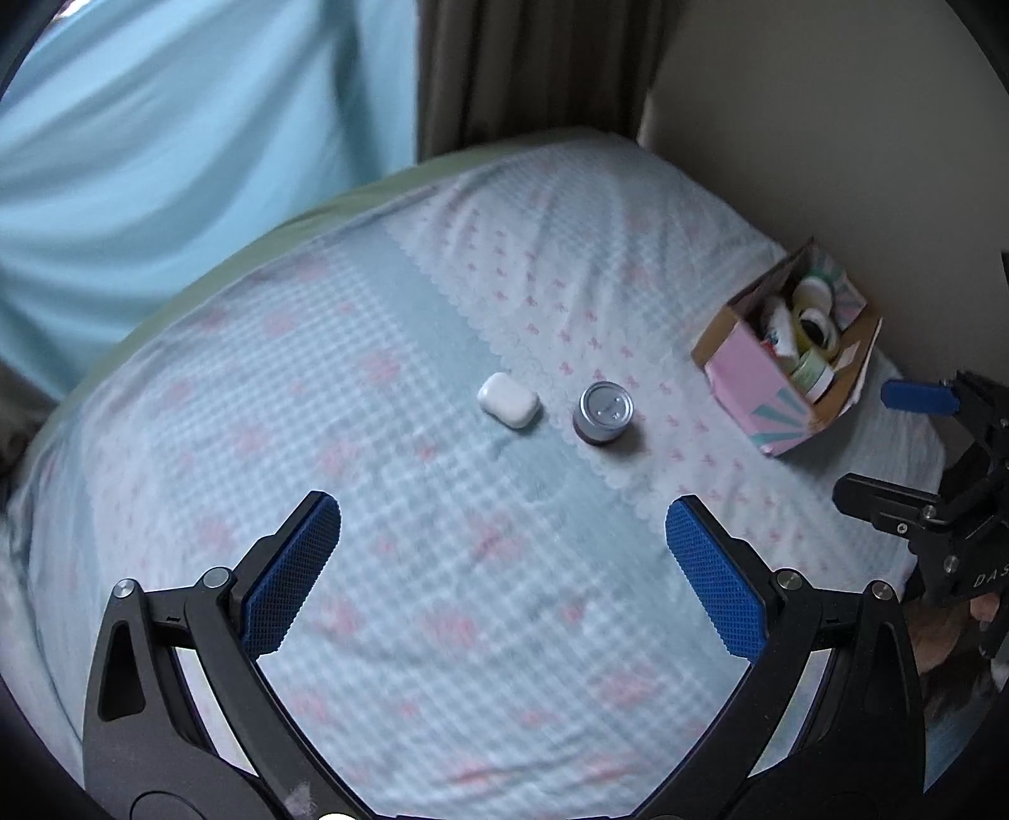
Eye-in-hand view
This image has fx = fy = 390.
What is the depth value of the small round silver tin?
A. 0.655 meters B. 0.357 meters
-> B
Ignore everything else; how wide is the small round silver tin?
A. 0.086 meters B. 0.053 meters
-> B
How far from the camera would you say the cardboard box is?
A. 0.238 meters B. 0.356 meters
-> B
